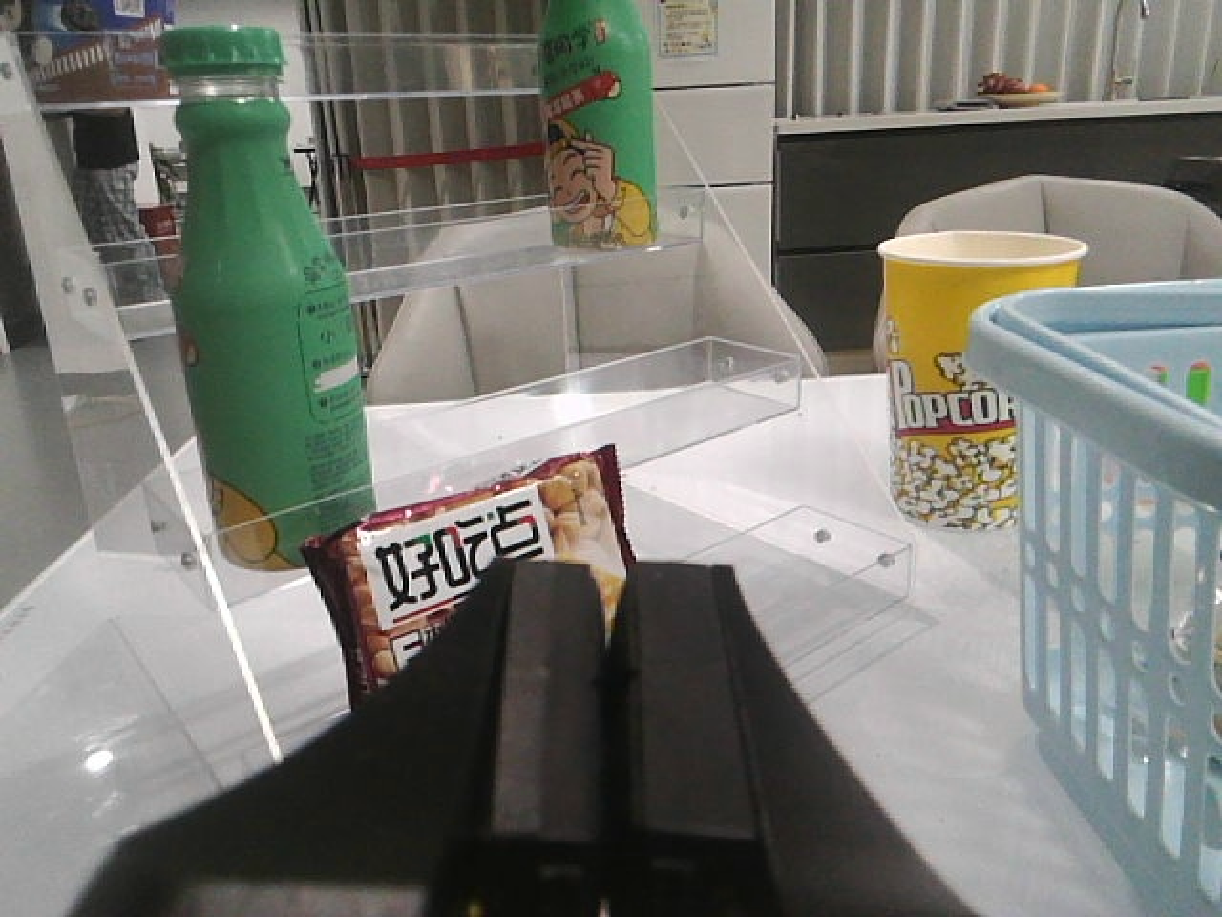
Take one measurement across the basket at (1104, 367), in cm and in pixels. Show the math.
Actual span ≈ 21.2 cm
Opposite edges: (1094, 289), (1094, 824)
Span in pixels = 824 - 289 = 535 px
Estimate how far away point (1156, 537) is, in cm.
28.0
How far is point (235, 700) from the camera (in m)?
0.468
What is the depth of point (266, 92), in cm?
34.2
